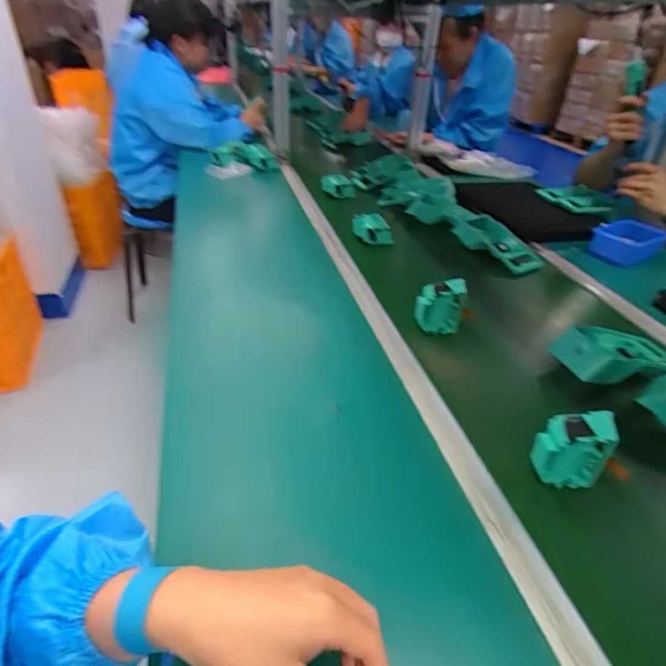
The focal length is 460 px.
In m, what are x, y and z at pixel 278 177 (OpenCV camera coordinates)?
(-0.165, -0.467, 1.368)

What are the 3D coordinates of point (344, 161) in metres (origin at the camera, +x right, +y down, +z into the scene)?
(0.040, -0.616, 1.634)

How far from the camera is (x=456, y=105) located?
5.857ft

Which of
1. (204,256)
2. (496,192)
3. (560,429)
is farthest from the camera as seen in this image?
(204,256)

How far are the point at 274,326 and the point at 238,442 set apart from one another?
1.799 feet

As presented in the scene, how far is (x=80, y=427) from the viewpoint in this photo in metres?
2.023

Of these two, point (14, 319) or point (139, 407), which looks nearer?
point (14, 319)

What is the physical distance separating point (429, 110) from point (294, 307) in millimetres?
909

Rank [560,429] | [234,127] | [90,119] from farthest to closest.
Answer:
[90,119] → [234,127] → [560,429]

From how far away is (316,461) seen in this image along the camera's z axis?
1897mm

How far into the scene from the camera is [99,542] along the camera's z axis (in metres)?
0.324

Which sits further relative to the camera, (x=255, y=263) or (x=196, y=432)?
(x=196, y=432)

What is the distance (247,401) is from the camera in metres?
1.987

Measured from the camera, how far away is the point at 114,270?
88.66 inches

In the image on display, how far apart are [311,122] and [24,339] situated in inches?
62.09

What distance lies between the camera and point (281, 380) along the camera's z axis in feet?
6.370

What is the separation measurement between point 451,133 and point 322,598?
1.930 m

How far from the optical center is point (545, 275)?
2.947 ft

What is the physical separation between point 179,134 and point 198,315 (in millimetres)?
740

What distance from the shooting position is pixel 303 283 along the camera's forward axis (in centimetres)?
168.0

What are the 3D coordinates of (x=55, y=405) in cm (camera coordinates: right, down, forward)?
(-124.0, 32.4, 203.8)

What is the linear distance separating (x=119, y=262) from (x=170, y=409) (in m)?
0.805

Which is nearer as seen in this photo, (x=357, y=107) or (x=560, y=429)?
(x=560, y=429)
